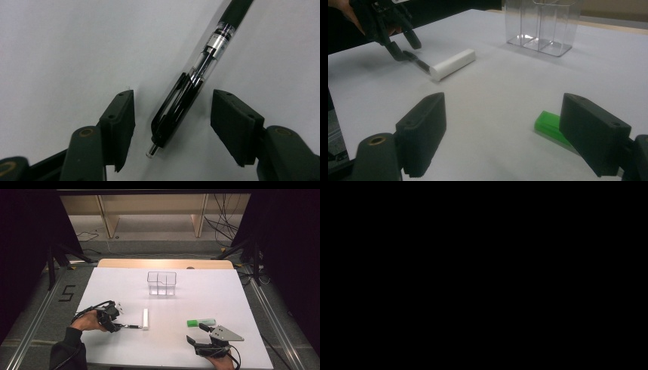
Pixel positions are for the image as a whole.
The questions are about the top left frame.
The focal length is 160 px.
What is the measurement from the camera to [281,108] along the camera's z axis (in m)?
0.106

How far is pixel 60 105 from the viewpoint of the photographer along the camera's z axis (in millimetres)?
116

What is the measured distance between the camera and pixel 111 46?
0.363 feet

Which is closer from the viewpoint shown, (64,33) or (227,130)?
(227,130)

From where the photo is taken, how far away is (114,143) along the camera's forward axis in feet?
0.213

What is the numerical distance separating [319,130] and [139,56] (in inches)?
5.00

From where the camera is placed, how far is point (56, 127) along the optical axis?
118 millimetres

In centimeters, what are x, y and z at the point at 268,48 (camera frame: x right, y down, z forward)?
(7.0, -2.7, 10.4)

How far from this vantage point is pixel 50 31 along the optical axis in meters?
0.113

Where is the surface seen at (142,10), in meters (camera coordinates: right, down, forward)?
(-0.011, -0.053, 0.107)

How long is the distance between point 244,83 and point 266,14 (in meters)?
0.046

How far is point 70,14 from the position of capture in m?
0.111

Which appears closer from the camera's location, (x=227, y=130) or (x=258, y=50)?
(x=227, y=130)

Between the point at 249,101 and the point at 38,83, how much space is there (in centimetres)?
14.7

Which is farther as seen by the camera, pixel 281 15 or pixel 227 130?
pixel 281 15

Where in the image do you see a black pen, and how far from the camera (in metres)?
(188,90), 0.103 metres

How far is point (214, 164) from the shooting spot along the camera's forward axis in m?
0.111

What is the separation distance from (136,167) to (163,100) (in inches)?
2.06
